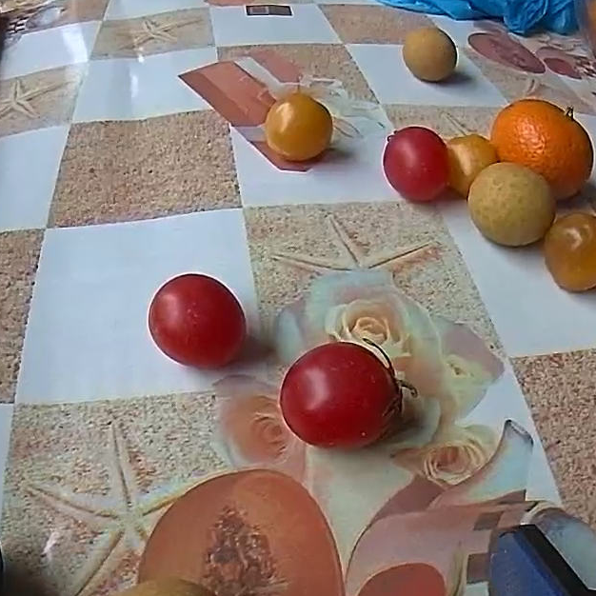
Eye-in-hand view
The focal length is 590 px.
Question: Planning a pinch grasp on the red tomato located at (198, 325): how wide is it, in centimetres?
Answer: About 2.3 cm.

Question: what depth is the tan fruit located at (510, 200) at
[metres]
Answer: It's about 0.152 m away.

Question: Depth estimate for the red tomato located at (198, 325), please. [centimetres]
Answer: Maybe 13.2 cm.

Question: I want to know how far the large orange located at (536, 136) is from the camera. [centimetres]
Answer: Depth: 16.4 cm.

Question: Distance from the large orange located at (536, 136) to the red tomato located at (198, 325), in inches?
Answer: About 5.0 in, straight-line.

